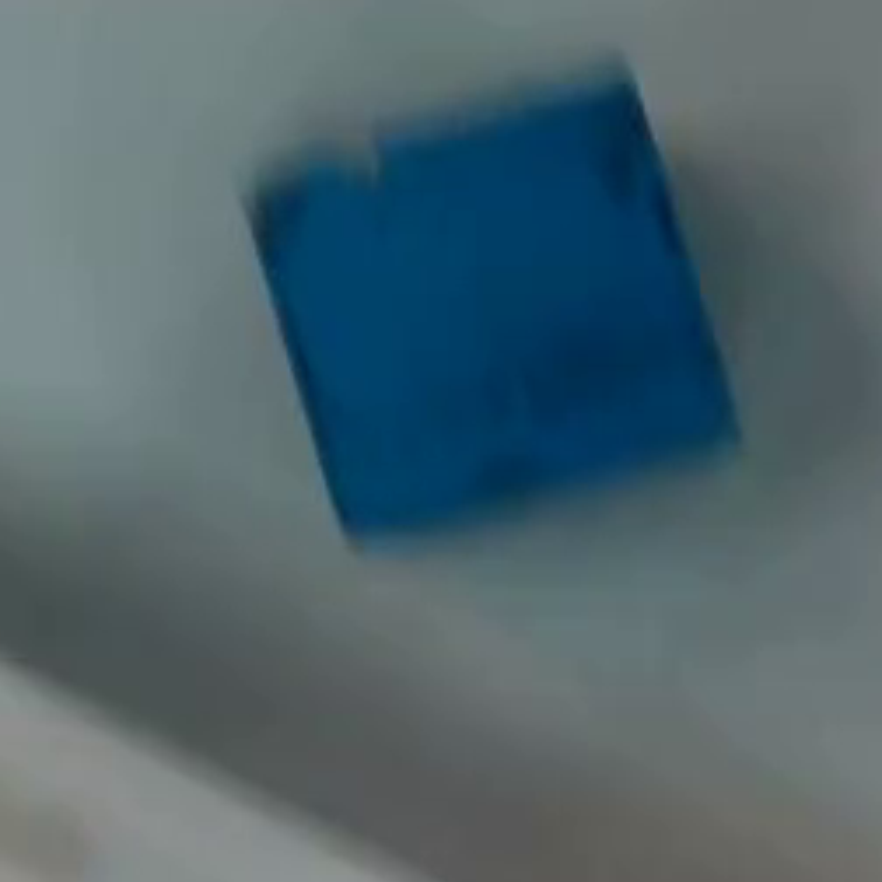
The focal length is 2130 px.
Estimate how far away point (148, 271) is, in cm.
32.4
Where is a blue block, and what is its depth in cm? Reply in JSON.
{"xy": [484, 292], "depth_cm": 25.7}
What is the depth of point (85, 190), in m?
0.326
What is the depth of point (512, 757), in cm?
31.1
